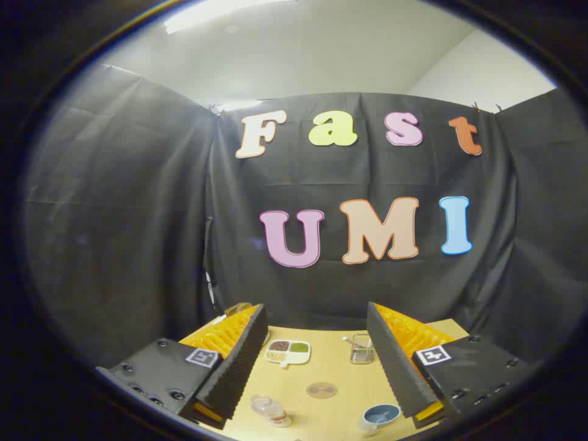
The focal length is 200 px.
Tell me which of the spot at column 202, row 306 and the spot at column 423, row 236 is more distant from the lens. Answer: the spot at column 202, row 306
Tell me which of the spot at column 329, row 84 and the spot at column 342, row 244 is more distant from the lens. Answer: the spot at column 329, row 84
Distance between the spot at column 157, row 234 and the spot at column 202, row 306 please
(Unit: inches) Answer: 19.2 inches
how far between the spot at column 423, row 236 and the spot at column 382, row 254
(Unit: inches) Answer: 8.5 inches
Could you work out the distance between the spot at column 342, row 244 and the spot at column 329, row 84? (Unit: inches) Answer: 49.9 inches
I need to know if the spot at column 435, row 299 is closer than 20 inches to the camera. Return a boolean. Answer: false
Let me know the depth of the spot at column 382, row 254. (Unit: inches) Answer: 31.5 inches
